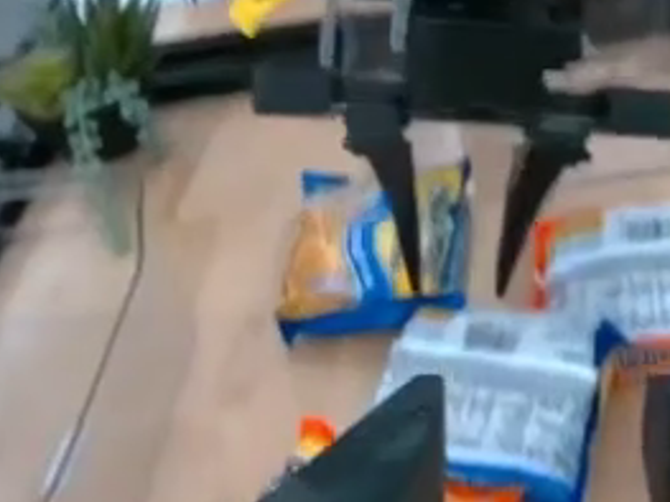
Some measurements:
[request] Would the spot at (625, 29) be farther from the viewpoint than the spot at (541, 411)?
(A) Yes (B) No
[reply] (A) Yes
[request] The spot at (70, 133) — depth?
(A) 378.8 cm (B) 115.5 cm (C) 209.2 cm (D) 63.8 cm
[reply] (D) 63.8 cm
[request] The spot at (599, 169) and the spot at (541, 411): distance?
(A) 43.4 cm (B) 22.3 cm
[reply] (B) 22.3 cm
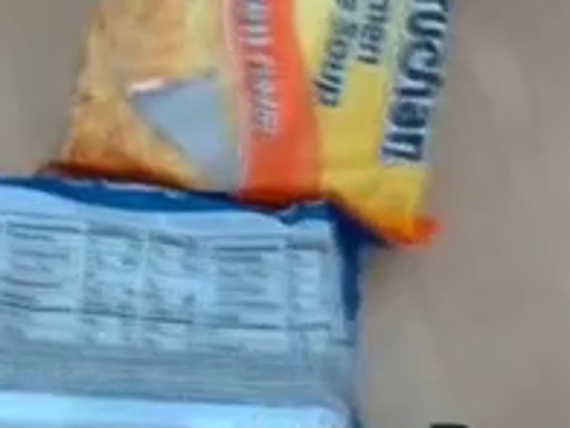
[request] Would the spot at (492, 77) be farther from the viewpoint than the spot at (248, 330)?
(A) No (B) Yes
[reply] (B) Yes
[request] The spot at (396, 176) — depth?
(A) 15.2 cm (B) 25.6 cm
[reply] (B) 25.6 cm
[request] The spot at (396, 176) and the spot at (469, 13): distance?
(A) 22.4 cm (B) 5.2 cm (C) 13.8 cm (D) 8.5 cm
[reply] (D) 8.5 cm
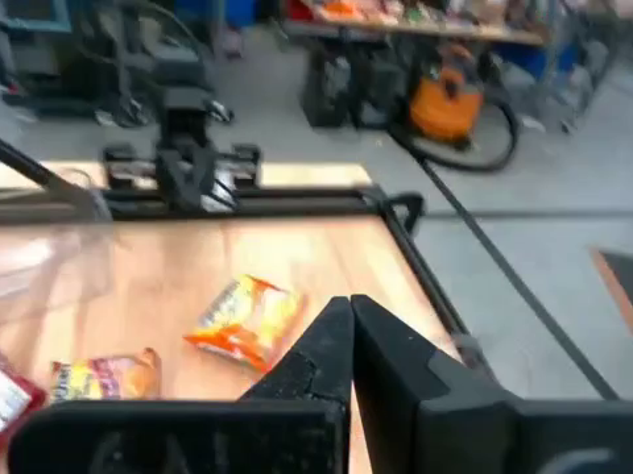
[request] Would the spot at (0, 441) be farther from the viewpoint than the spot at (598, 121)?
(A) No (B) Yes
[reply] (A) No
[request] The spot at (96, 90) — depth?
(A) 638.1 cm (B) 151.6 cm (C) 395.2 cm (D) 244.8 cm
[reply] (D) 244.8 cm
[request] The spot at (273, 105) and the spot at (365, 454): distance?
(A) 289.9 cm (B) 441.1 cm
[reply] (A) 289.9 cm
